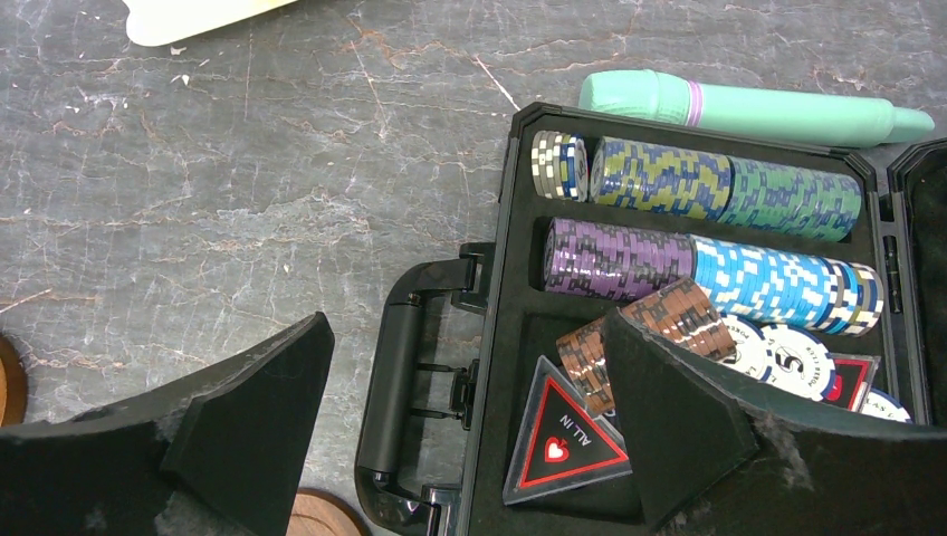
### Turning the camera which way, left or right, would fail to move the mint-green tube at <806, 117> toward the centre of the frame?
left

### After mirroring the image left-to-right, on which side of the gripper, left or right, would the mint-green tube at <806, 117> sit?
left

